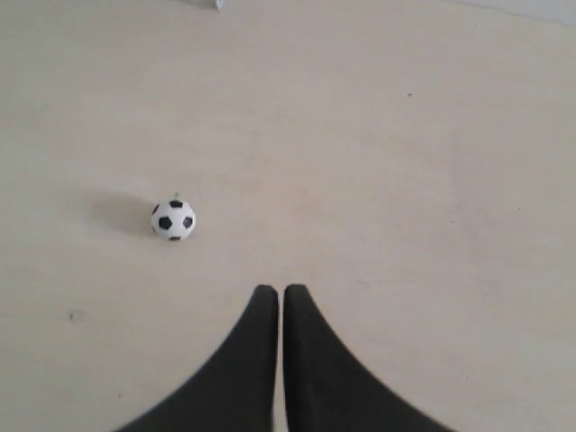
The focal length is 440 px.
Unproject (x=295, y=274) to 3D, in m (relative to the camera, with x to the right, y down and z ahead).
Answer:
(0.007, 0.065, 0.371)

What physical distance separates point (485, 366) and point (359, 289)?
0.365 feet

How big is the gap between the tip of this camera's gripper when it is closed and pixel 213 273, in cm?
25.5

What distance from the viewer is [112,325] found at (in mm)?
341

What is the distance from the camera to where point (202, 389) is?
70 millimetres

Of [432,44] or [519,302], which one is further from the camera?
[432,44]

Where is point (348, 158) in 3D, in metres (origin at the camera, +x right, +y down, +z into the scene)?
(0.060, -0.037, 0.429)

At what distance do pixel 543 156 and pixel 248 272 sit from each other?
0.32m

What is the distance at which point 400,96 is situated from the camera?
0.47 metres

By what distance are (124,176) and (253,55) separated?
0.19 m

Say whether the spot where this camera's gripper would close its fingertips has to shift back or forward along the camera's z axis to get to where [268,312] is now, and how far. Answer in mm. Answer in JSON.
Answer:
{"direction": "back", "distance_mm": 22}

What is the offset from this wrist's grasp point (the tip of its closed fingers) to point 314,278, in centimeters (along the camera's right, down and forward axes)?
(2.4, 3.6, 25.1)

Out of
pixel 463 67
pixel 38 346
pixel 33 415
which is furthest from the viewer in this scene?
pixel 463 67

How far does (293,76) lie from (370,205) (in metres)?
0.17

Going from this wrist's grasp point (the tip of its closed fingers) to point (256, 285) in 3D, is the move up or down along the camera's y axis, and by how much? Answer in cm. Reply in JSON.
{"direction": "down", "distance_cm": 4.1}

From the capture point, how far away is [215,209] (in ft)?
1.29

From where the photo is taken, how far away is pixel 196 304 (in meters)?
0.35

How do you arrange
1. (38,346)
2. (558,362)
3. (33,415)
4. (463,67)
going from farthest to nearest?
1. (463,67)
2. (558,362)
3. (38,346)
4. (33,415)

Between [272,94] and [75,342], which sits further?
[272,94]

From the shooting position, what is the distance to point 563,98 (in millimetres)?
489

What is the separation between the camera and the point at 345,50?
49.9 cm

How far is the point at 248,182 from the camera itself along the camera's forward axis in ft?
1.34

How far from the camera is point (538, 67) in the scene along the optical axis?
511mm

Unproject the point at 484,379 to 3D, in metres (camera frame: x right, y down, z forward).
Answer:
(0.152, 0.140, 0.345)

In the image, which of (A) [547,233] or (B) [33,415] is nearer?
(B) [33,415]

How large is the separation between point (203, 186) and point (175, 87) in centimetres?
12.1

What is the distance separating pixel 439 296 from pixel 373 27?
1.048 feet
